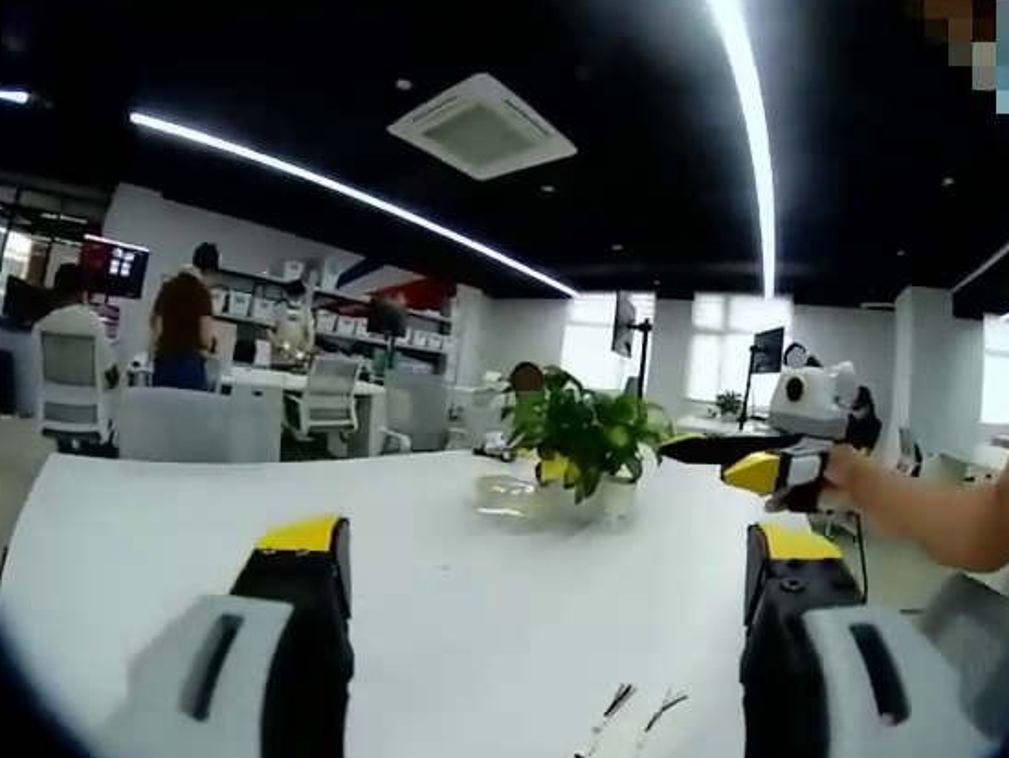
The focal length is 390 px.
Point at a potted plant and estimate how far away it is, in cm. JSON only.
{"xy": [589, 435], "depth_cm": 76.5}
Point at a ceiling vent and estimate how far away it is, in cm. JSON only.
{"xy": [476, 127], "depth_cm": 226.3}
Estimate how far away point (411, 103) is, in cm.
216.1
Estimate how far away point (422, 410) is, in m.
2.697
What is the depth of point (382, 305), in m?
4.114
